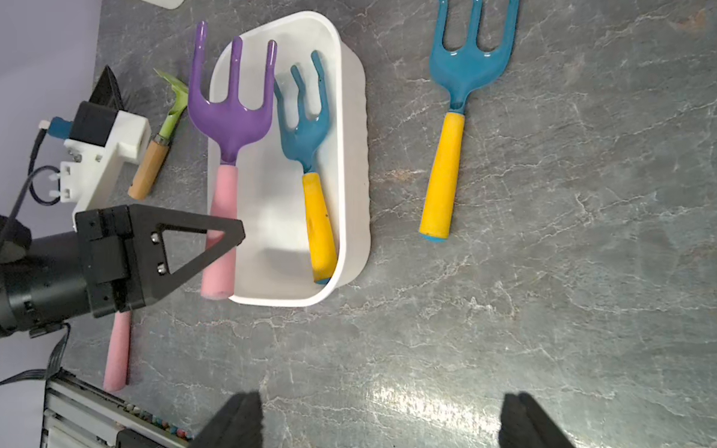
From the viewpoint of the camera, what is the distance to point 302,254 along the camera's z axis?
1.399 ft

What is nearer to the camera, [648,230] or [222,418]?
[222,418]

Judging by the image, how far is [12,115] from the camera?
0.602 metres

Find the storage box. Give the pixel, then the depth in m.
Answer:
(359,189), 0.356 m

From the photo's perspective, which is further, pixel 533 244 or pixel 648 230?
pixel 533 244

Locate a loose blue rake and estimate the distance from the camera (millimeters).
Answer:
(468,56), 334 millimeters

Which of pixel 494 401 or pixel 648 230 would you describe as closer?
pixel 648 230

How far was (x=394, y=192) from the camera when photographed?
37.5 centimetres

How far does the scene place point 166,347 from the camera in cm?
53.5

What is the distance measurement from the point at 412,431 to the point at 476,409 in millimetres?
62

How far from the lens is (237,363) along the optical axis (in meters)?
0.472

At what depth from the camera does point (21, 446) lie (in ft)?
2.173

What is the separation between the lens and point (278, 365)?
0.440m

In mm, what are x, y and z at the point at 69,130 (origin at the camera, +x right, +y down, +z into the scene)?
(-211, -65, 301)

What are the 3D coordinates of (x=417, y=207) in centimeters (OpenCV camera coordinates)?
(5.4, -1.5, 36.3)

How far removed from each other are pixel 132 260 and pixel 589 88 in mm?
349

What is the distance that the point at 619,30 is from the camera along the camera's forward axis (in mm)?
283

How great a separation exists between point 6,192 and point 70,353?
0.796 ft

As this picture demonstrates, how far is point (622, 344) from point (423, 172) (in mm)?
193
